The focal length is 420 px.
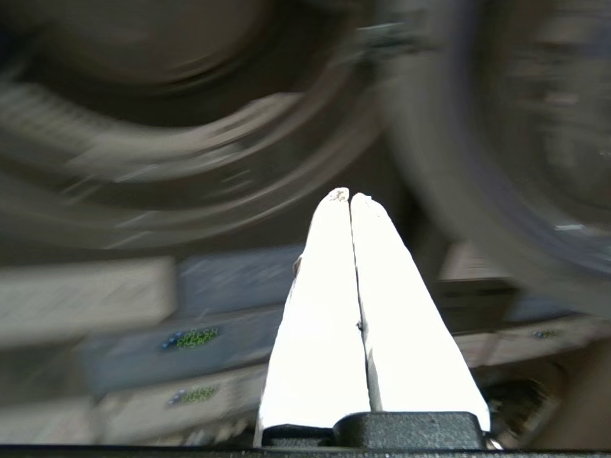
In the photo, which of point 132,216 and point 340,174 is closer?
point 132,216

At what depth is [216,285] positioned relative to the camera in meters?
0.542

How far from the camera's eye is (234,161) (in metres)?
0.477

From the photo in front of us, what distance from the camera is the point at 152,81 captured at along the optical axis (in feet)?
1.333

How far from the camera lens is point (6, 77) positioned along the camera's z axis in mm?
365

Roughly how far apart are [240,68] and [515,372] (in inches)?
36.99

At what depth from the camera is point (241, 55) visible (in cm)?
42.3

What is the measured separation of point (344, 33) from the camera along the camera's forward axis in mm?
441

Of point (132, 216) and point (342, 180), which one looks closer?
point (132, 216)

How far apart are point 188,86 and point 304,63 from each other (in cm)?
12.3

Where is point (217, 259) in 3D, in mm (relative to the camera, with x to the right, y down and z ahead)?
(-108, 37, 519)

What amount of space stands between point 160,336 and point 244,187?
230 mm

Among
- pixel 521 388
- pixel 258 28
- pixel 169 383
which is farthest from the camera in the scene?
pixel 521 388

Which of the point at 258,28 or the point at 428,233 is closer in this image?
the point at 258,28

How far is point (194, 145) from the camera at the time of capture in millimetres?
452

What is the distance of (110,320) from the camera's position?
509mm

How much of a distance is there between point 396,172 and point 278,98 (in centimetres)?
20.5

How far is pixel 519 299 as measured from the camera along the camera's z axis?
787 mm

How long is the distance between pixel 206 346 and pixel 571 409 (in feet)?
4.138

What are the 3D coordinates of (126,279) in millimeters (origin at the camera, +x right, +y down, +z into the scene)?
(-206, 58, 488)

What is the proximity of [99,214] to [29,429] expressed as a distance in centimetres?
34.5

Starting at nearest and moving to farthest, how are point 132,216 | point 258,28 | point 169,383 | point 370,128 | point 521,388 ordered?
point 258,28, point 132,216, point 370,128, point 169,383, point 521,388

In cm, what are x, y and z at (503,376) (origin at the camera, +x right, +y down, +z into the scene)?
(46.2, 34.4, 97.1)
